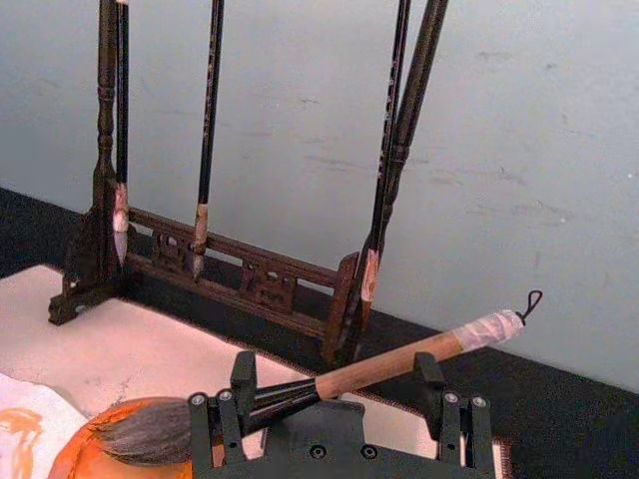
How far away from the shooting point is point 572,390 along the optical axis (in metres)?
0.380

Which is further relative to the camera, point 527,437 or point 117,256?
point 117,256

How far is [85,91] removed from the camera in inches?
21.10

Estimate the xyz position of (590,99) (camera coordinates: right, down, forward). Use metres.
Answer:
(0.241, -0.124, 0.343)

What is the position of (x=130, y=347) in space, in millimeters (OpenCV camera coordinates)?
(-164, 95, 342)

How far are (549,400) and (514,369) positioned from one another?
43 mm

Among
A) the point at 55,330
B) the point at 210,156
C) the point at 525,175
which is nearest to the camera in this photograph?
the point at 210,156

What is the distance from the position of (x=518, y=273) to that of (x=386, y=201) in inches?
8.94

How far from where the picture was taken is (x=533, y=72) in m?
0.351

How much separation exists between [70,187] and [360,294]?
1.760ft

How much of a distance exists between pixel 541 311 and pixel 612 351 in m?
0.078

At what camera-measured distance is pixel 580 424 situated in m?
0.338

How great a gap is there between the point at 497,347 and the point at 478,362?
5.2 centimetres

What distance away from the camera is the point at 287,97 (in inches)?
17.25

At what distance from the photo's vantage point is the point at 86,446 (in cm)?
23.6

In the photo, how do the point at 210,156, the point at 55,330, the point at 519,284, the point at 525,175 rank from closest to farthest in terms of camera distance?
the point at 210,156
the point at 55,330
the point at 525,175
the point at 519,284

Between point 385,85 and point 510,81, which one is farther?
point 385,85

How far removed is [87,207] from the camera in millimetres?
599

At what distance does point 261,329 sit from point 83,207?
39.6cm

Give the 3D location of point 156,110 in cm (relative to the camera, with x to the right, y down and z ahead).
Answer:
(-20.8, -16.7, 50.4)

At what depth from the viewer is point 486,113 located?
0.374m

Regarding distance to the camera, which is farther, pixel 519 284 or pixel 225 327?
pixel 519 284

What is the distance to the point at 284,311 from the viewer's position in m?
0.322
